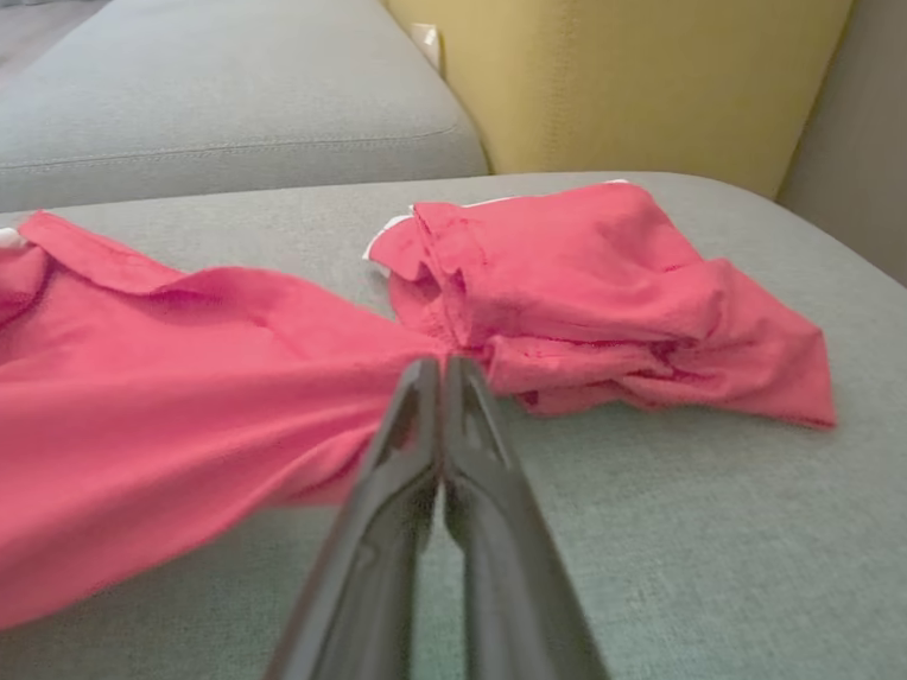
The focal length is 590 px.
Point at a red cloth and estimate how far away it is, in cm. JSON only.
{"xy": [557, 280], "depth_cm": 20.8}
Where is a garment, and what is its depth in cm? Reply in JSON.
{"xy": [134, 399], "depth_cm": 15.1}
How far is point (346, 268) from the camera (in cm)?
30.2
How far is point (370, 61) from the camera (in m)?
0.74
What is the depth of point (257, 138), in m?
0.58
